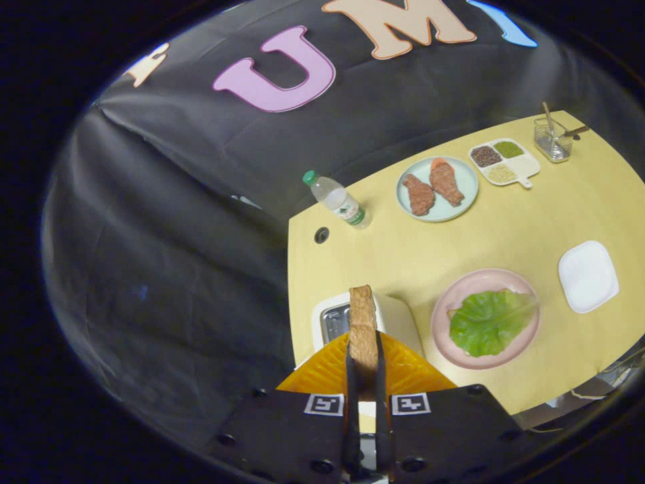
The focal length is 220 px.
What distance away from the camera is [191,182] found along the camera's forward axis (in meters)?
0.66

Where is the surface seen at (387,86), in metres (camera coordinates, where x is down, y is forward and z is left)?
(-0.518, 0.459, -0.149)

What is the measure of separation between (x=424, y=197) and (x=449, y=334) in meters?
0.35

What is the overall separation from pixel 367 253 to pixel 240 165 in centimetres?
54.5

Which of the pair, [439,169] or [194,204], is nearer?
[439,169]

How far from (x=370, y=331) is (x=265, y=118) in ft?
2.25

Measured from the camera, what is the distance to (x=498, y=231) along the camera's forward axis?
0.34m

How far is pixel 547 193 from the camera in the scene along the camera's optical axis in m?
0.28

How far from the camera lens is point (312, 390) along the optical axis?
0.08 meters

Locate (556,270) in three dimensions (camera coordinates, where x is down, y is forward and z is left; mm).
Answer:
(56, 225, -420)

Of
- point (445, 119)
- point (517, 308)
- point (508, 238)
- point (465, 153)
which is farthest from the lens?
point (445, 119)

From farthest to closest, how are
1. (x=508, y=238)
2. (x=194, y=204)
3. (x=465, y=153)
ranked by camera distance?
(x=194, y=204), (x=465, y=153), (x=508, y=238)

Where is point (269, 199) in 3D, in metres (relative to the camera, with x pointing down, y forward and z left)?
(-0.188, 0.830, 0.213)

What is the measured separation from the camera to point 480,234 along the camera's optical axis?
371 mm

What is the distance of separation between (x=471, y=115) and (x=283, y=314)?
107.5 cm

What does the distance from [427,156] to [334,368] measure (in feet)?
2.15

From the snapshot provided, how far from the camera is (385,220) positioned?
543 millimetres

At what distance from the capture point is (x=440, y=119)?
21.36 inches

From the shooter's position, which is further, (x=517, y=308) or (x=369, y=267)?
(x=369, y=267)

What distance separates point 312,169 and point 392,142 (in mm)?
291

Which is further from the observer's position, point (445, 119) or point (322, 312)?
point (445, 119)

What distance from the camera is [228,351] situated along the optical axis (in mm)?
598

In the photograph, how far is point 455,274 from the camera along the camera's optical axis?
0.38 metres
